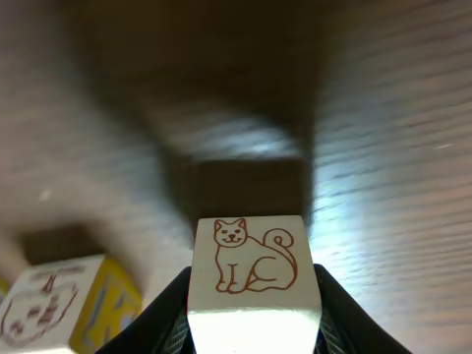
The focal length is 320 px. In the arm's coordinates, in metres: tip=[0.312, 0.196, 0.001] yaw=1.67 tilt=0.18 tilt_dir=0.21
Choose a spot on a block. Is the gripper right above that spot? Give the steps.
Block: at (255, 303)
Going straight down, the gripper lands at: (248, 292)
Gap right in the image ≈ 0.001 m
Gap up in the image ≈ 0.014 m, ignoring height (the point only appears below the landing spot because of the viewpoint)
Image right, in the arm's axes = (cos(yaw), sin(yaw)) = (cos(1.67), sin(1.67)) = (-0.099, 0.995)
Image up, in the arm's axes = (-sin(yaw), cos(yaw)) = (-0.995, -0.099)
Move = gap right * image right + gap up * image up = 0.001 * (-0.099, 0.995) + 0.014 * (-0.995, -0.099) = (-0.014, 0.000) m
Target = tip + move = (0.312, 0.196) + (-0.014, 0.000) = (0.298, 0.196) m
Length of the move = sqrt((-0.014)^2 + 0.000^2) = 0.014 m
Lined up (within 0.02 m)? 0.014 < 0.02, so yes
